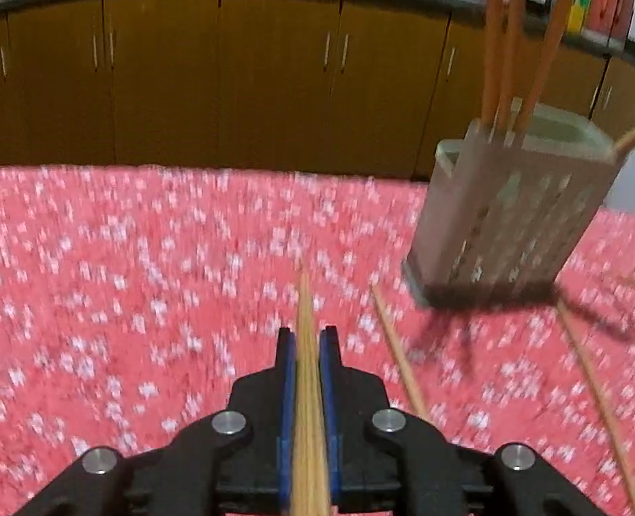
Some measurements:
- need distance the chopstick at (308, 435) to the perforated grey utensil holder at (513, 217)
Report lengths in centimetres. Roughly is fine.
= 22
- Estimate the distance between the camera and the perforated grey utensil holder at (513, 217). Report lengths in centimetres. Roughly is fine.
= 25
- Seen from the camera, which is farther off, the spot at (610, 417) or the chopstick at (308, 435)?
= spot at (610, 417)
- Please report the distance between the lens and the spot at (223, 405). Report lengths in centimetres. Roughly is fine.
= 23
